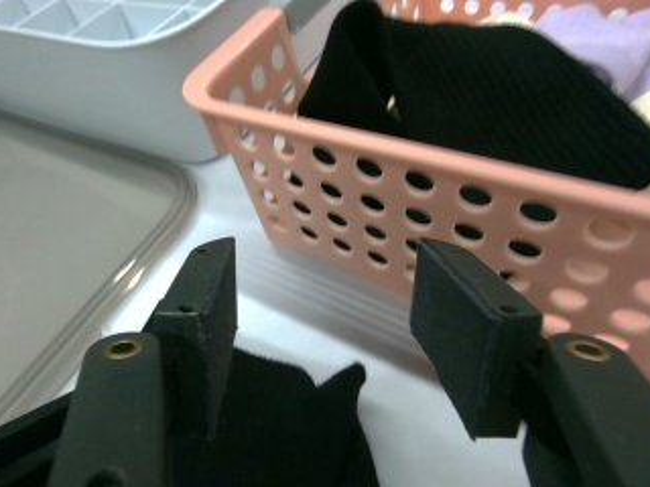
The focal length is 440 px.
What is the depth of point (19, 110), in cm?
31.9
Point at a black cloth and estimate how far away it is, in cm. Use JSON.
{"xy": [498, 98], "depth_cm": 17.2}
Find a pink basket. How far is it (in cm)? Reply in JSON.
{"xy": [612, 262], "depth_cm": 10.4}
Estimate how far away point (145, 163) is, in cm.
26.2
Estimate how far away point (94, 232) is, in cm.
23.6
